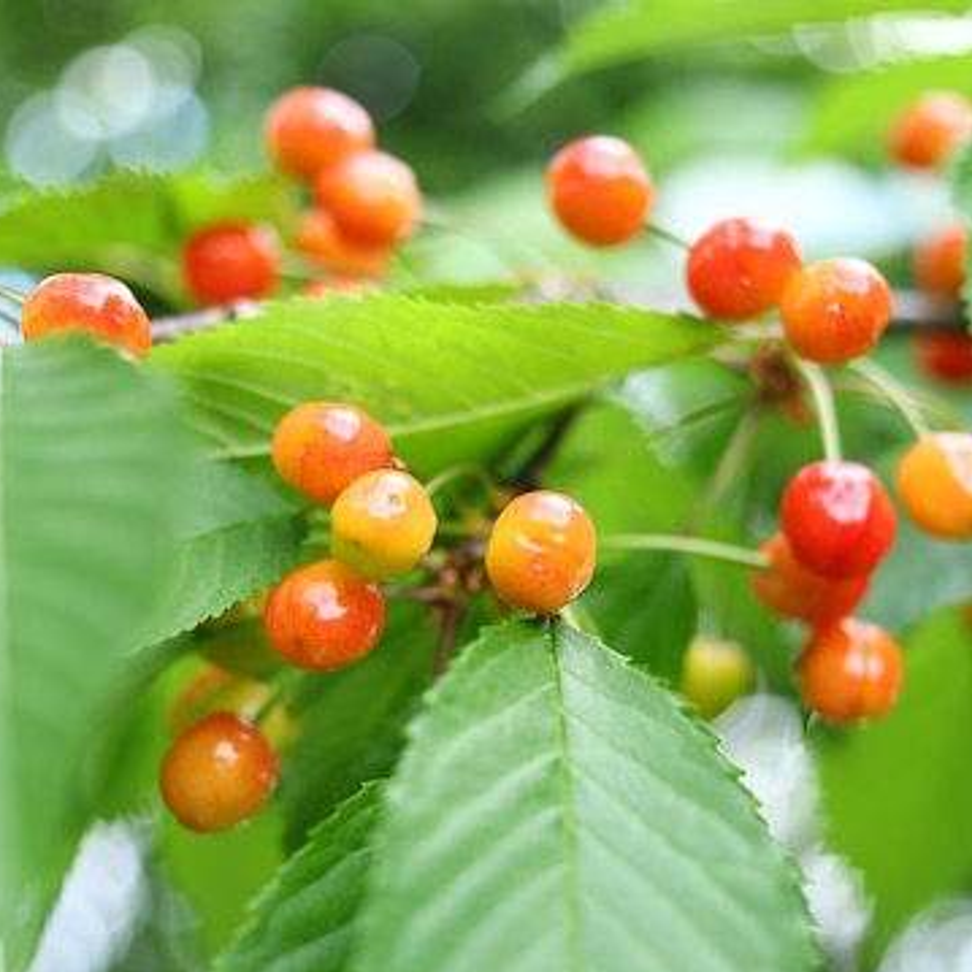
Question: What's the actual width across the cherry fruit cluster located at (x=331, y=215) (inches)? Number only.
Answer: 1.6

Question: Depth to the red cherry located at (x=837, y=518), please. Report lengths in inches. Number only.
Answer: 15.3

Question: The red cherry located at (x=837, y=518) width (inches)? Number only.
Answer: 0.7

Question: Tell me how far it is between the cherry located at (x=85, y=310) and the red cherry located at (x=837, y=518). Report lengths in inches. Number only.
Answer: 4.9

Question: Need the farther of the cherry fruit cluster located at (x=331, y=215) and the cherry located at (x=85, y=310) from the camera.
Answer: cherry fruit cluster

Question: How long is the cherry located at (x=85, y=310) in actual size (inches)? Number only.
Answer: 0.7

